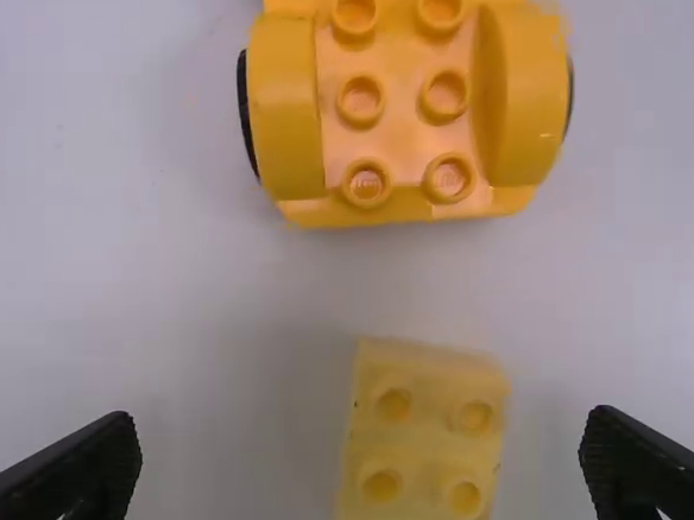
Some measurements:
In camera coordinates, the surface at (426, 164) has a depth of 8.8 cm.
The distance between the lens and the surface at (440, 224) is 11.0 cm.
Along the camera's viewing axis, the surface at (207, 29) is 10.8 cm out.
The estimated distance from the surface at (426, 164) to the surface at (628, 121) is 5.8 cm.
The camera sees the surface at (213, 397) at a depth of 11.2 cm.
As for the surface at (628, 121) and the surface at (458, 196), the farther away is the surface at (628, 121).
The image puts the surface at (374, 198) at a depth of 8.6 cm.
